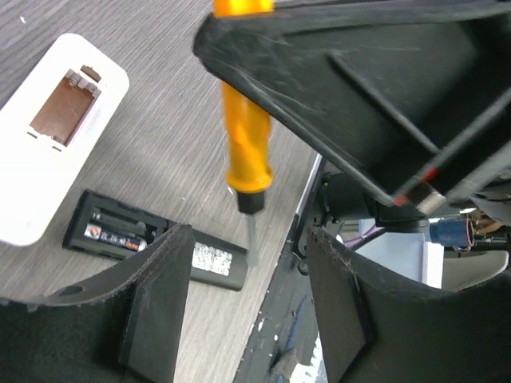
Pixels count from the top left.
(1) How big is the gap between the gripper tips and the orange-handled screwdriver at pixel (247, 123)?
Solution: 6.3 cm from the fingertips.
